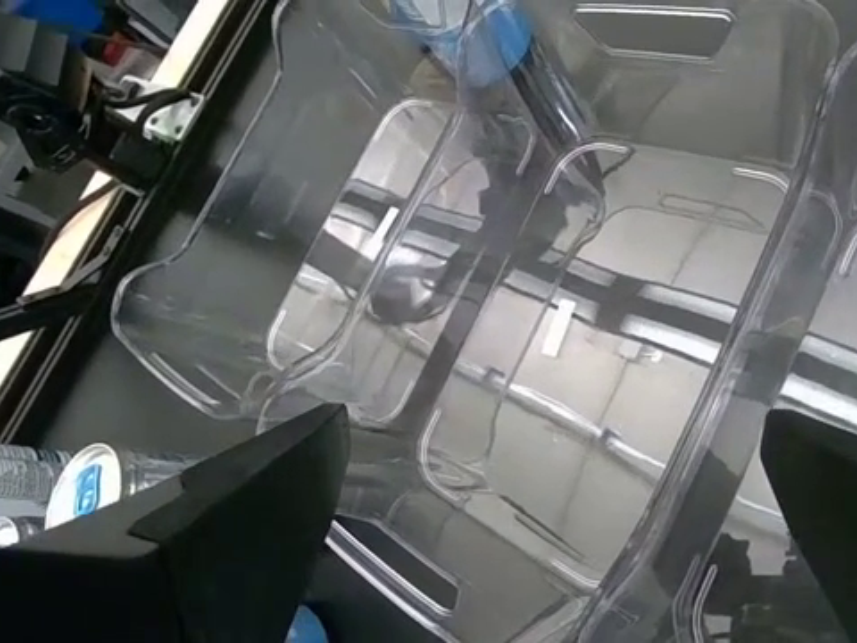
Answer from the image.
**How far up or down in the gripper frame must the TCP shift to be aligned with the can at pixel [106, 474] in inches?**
down by 3.9

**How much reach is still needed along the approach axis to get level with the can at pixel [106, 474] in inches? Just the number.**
4.8

